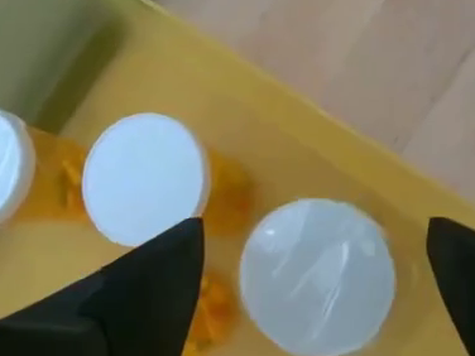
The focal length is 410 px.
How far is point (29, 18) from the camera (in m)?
0.172
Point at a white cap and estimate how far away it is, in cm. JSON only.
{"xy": [147, 174], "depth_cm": 13.2}
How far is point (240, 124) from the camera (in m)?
0.201
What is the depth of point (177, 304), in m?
0.086
